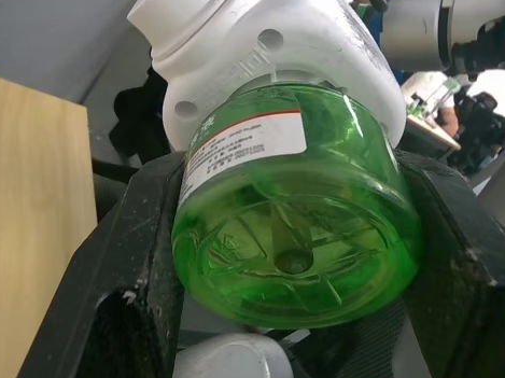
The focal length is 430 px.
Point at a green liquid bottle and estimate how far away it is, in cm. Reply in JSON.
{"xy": [297, 228], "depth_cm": 6.9}
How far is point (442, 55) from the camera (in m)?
0.312
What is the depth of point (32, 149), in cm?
43.5
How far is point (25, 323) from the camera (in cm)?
29.8
